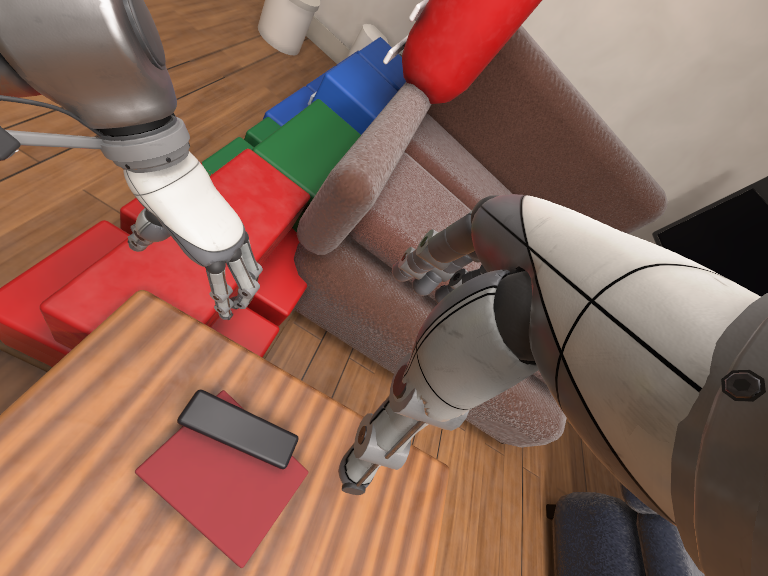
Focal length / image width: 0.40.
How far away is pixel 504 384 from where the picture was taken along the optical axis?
9.0cm

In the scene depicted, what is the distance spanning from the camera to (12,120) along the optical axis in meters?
1.012

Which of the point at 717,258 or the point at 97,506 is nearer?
the point at 97,506

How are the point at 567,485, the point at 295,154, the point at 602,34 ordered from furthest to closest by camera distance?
the point at 602,34 > the point at 567,485 > the point at 295,154

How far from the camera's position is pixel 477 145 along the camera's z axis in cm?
159.9

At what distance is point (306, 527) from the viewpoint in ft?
1.925

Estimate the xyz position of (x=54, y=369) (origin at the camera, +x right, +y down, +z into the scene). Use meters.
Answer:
(-0.498, 0.123, 0.495)

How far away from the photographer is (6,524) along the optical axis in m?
0.409

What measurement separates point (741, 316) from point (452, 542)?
1510mm

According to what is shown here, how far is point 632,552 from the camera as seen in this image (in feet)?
4.043

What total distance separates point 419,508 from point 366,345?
57.0 centimetres

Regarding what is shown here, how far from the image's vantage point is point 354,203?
0.774 metres

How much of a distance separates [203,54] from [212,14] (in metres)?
0.383

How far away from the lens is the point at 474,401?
98 mm

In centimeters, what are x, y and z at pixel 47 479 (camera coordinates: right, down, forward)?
(-45.5, 25.9, 44.3)

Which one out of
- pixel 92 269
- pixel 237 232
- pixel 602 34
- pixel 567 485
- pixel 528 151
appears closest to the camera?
pixel 237 232

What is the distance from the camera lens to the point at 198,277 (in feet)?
2.274

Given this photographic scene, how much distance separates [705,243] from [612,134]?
98.2cm

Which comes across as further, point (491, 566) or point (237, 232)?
point (491, 566)

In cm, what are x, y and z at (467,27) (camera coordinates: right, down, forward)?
(25.2, -78.7, 99.0)

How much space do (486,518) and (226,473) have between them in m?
1.234

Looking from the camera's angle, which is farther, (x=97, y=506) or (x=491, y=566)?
(x=491, y=566)

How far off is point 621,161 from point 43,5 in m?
1.872
